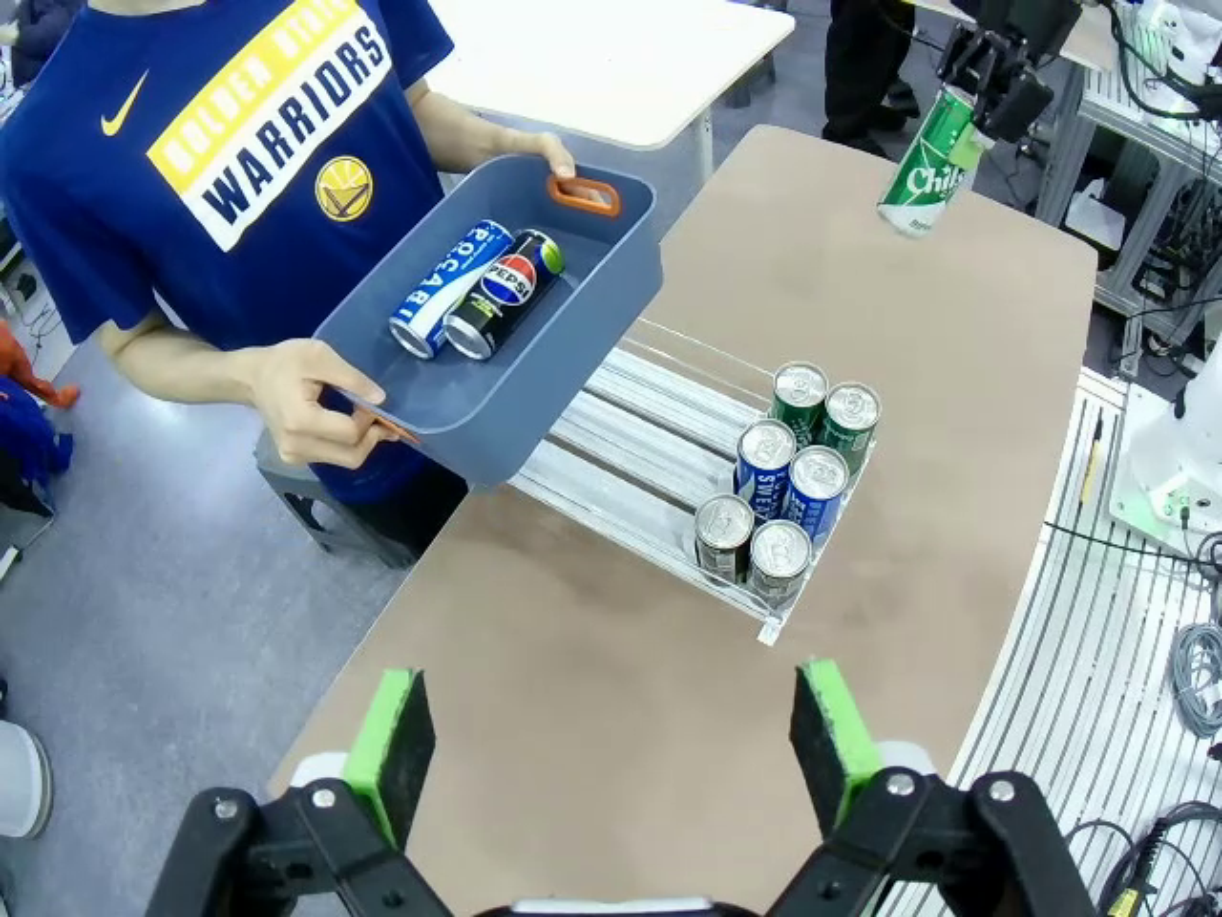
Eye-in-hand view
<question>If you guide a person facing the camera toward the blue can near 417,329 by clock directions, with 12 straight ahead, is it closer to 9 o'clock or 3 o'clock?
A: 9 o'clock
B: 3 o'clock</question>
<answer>B</answer>
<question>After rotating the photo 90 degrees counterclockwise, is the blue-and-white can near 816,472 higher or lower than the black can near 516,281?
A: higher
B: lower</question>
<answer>A</answer>
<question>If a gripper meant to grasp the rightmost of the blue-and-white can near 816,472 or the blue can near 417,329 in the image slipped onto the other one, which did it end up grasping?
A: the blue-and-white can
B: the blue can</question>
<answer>B</answer>
